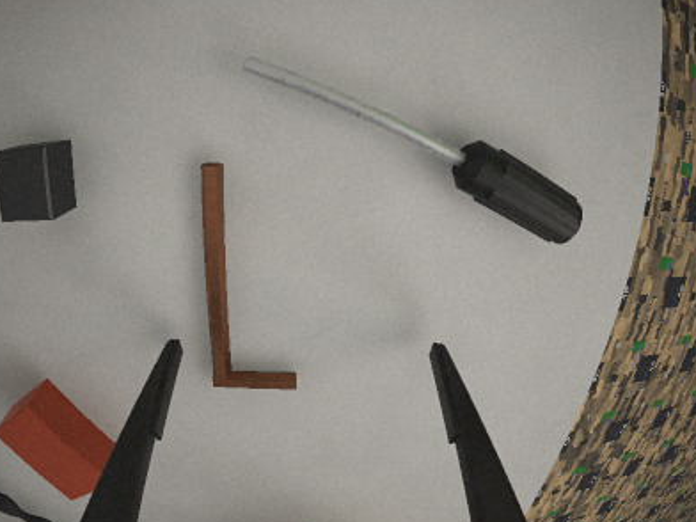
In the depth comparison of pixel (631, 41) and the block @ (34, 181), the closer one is the block @ (34, 181).
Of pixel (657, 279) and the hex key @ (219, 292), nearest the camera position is the hex key @ (219, 292).
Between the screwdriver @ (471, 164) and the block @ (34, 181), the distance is 12.4 centimetres.
